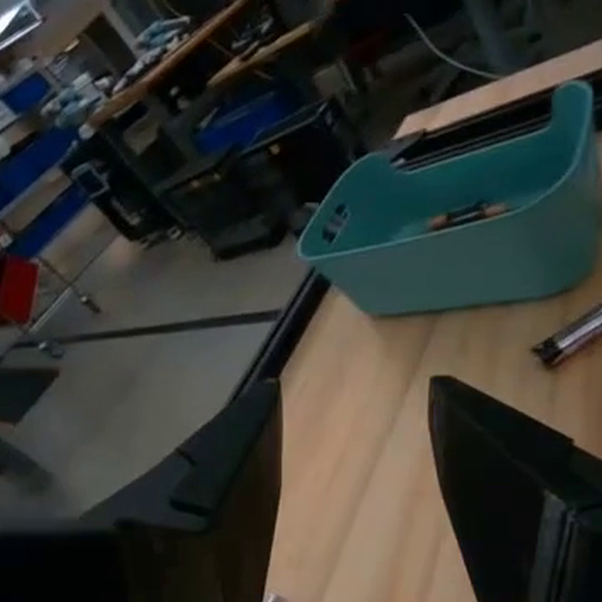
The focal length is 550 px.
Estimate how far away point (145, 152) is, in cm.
357.4
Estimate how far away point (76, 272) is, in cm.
455.0
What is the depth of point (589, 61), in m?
0.531
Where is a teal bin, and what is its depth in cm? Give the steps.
Location: (405, 268)
Edge pixels: (323, 275), (599, 174)
Apparent size = sqrt((599 - 323)^2 + (275 - 174)^2) = 294 px
Physical size: about 18.6 cm
Depth = focal length * physical size / apparent size = 550 * 18.6 / 294 = 34.8 cm
